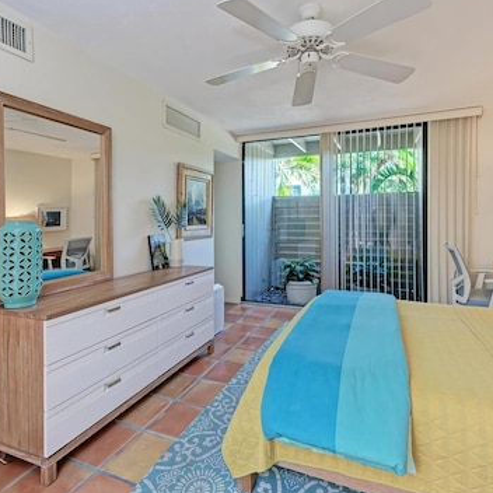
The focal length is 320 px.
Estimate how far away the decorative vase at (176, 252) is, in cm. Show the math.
Opposite edges: (176, 238), (176, 266)
True size ≈ 27.2 cm
Apparent size = 266 - 238 = 28 px
Distance from the camera = focal length × true size / apparent size = 320 × 27.2 / 28 = 310.9 cm
